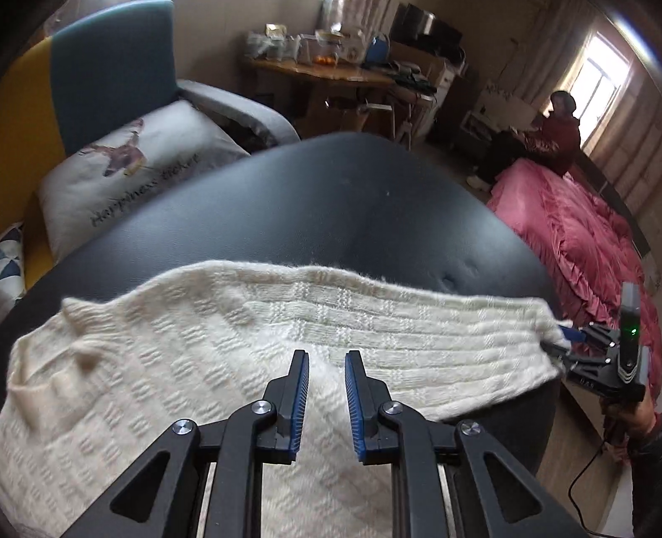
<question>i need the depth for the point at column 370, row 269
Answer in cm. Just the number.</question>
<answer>25.4</answer>
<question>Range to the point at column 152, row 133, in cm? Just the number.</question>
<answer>42.3</answer>
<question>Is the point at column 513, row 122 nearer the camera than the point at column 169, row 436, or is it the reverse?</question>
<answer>point at column 169, row 436</answer>
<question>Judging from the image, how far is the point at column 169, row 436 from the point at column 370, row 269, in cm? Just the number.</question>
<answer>22.4</answer>
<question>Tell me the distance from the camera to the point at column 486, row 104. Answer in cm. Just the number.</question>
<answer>169.1</answer>
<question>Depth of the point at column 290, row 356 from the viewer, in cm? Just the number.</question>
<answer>17.5</answer>
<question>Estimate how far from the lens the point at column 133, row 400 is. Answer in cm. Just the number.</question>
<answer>12.4</answer>
